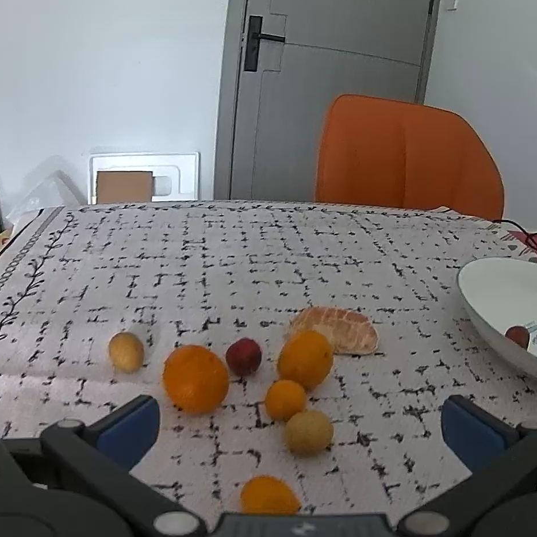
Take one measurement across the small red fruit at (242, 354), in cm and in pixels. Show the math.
Real size ~ 2.5 cm
Edges: (236, 340), (251, 374)
Apparent size = sqrt((251 - 236)**2 + (374 - 340)**2) = 37 px
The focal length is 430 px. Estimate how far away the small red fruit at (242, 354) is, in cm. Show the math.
Depth = focal length * real size / apparent size = 430 * 2.5 / 37 = 29.1 cm
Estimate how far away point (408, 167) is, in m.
0.91
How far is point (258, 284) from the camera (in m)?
0.39
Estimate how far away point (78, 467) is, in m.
0.07
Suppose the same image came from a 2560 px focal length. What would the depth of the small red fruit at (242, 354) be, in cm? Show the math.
Depth = focal length * real size / apparent size = 2560 * 2.5 / 37 = 173.0 cm
